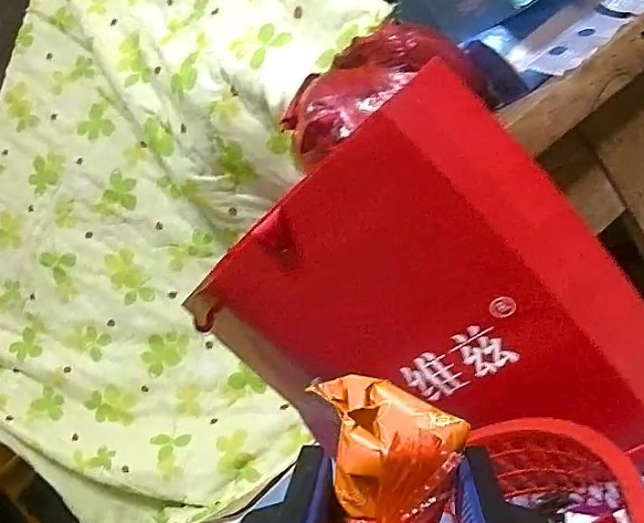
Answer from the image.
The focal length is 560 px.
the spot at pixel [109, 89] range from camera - 126 centimetres.
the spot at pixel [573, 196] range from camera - 51 centimetres.
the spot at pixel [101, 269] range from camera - 129 centimetres.
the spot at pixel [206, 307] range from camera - 43 centimetres.
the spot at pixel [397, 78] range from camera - 52 centimetres.
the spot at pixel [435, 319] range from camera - 34 centimetres.
